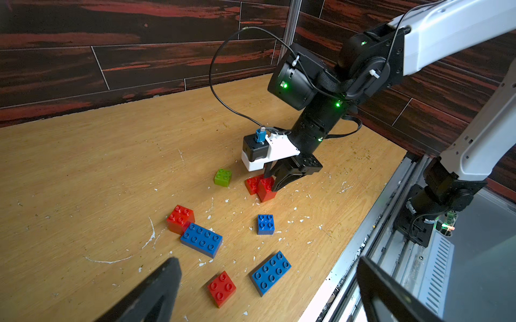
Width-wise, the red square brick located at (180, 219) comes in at 3.6 cm.
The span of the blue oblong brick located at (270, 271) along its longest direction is 6.6 cm.
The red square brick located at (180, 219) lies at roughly 30.9 cm from the camera.
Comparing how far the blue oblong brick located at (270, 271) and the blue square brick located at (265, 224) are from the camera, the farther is the blue square brick.
